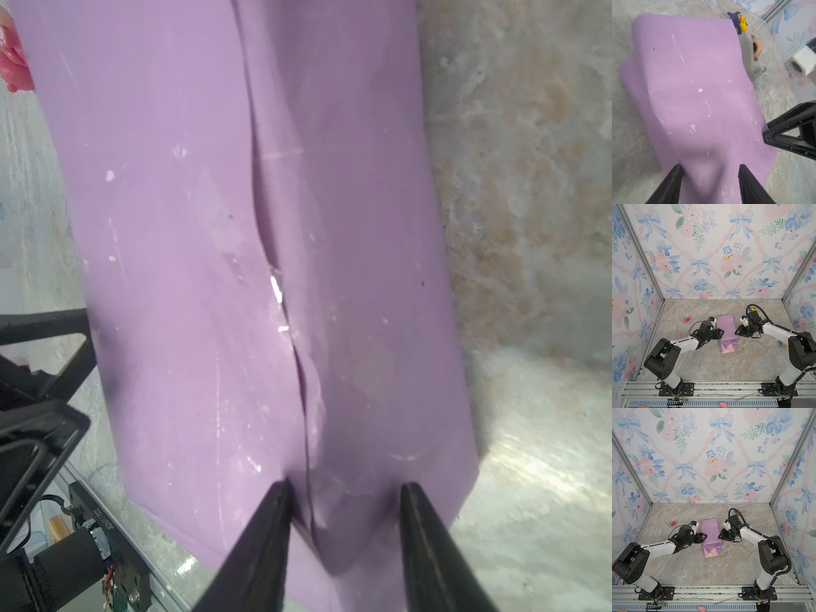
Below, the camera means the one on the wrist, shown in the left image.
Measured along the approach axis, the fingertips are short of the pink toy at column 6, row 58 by 28.6 cm.
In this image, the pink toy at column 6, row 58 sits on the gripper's left.
